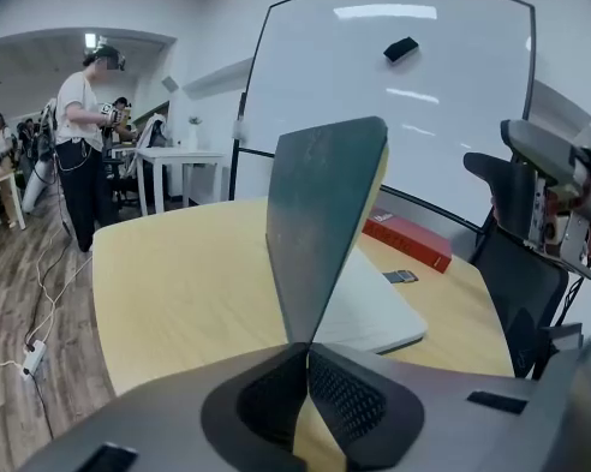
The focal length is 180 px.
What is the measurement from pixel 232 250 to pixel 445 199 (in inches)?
24.03

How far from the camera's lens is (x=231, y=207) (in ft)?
1.351

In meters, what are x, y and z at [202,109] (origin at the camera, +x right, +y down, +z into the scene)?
(-1.080, -1.460, 1.792)

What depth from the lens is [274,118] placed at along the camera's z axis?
80.7 cm

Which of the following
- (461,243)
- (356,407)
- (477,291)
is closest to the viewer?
(356,407)

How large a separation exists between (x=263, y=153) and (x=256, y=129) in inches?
5.74

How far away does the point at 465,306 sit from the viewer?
0.206 meters

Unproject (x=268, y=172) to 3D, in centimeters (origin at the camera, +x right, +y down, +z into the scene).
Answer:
(-20.4, -47.8, 133.8)

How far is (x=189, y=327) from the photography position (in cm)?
13.3

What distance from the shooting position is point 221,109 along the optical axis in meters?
1.574

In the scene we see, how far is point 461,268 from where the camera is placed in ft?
1.082

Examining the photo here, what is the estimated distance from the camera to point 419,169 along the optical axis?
0.494 metres

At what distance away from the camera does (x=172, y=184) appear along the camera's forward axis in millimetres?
2252

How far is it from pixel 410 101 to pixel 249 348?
741 mm

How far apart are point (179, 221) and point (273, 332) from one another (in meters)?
0.280

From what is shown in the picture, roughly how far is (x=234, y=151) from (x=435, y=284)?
1.143m

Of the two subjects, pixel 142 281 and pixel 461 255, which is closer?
pixel 142 281

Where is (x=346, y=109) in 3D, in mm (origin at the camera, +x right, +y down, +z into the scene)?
(180, -474, 595)

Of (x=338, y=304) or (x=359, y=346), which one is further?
(x=338, y=304)

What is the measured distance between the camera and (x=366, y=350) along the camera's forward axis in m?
0.128

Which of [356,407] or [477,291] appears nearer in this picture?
[356,407]

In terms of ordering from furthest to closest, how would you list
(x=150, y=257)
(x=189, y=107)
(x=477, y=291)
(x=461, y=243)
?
(x=189, y=107) → (x=461, y=243) → (x=477, y=291) → (x=150, y=257)

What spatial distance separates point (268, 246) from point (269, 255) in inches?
0.71
